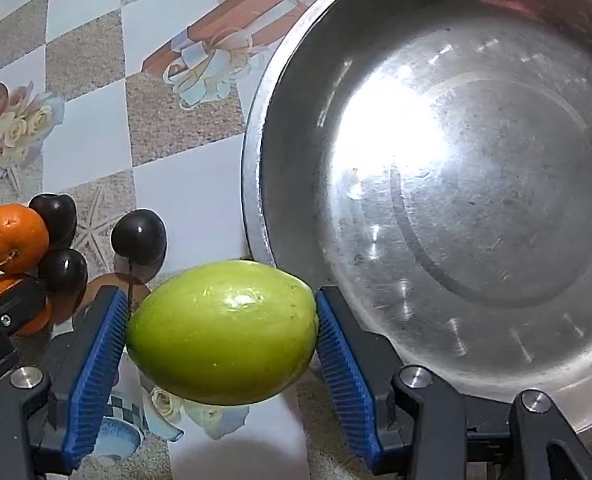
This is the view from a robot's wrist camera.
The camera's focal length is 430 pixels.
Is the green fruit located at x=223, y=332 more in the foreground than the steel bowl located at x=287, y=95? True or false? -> True
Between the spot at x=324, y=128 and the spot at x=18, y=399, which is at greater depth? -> The spot at x=324, y=128
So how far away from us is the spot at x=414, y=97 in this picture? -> 19.5 centimetres
